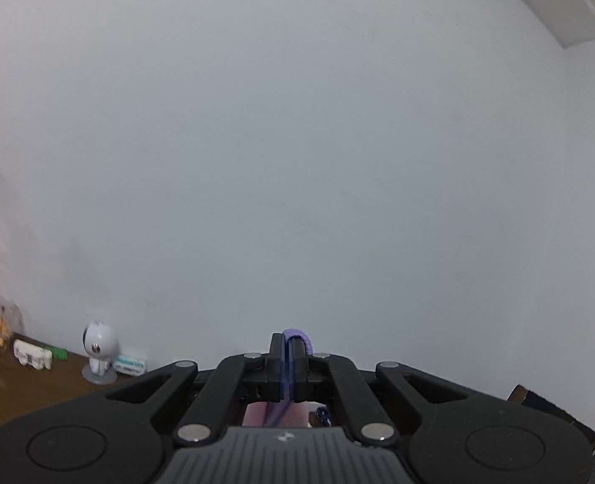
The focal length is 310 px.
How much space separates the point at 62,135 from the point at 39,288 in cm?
36.4

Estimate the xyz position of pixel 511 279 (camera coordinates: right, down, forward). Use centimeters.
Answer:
(75.2, 11.7, 90.9)

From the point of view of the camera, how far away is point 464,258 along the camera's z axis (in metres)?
0.833

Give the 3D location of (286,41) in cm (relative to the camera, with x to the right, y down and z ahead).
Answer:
(-2.2, -47.6, 63.5)

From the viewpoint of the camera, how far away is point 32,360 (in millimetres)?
457

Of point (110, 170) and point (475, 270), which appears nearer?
point (110, 170)

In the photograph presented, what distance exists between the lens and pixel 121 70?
0.546 meters

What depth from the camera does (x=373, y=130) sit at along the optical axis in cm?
71.6

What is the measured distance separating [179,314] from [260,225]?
27.3 centimetres

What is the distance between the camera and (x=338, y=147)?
0.701 metres

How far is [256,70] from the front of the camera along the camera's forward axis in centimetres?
62.9

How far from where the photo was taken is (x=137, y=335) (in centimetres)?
64.4

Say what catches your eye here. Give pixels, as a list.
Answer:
- brown table (14, 392)

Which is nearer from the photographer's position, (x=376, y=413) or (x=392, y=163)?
(x=376, y=413)

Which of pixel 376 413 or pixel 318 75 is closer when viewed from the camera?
pixel 376 413

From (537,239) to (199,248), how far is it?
3.754 feet

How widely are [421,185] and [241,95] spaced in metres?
0.494

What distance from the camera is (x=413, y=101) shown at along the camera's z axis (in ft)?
2.393
